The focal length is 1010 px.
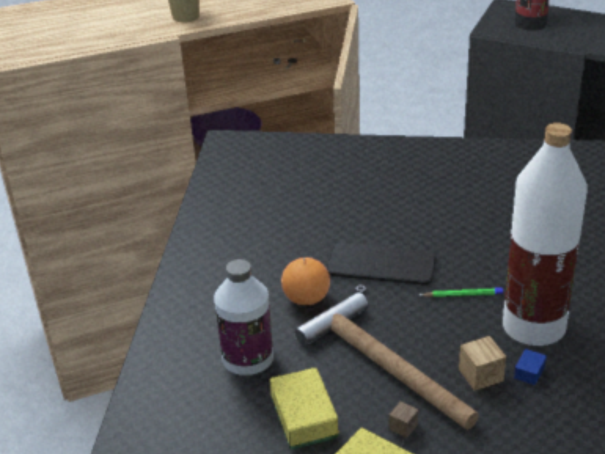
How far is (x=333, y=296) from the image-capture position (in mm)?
1443

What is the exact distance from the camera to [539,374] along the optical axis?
50.59 inches

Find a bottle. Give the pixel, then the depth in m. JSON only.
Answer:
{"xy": [244, 321], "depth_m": 1.268}

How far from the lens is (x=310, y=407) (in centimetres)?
121.9

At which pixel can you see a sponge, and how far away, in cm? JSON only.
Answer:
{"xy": [304, 409], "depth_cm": 121.8}

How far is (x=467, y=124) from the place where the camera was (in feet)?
9.309

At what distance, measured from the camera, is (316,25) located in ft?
8.031

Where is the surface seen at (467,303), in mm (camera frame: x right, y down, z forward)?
(234, 109, 1414)

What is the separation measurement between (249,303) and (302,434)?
17.6cm

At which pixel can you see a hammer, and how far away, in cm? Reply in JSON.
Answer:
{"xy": [384, 357], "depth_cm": 130.1}

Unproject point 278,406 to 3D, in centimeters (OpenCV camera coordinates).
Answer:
(-2.8, 21.9, 123.2)

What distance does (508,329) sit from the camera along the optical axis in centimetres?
135.4

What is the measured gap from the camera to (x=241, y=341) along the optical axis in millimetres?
1288

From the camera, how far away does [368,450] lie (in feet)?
3.814
